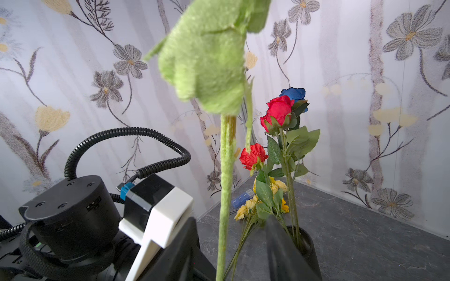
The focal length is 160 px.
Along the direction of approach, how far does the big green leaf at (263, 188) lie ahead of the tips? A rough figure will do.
about 226 mm

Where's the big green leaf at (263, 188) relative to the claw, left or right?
right

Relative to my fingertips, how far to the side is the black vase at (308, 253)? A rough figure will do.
right by 155 mm

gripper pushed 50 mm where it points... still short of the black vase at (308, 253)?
yes

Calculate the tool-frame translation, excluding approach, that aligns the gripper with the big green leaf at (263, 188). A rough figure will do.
right by 82 mm / down by 186 mm

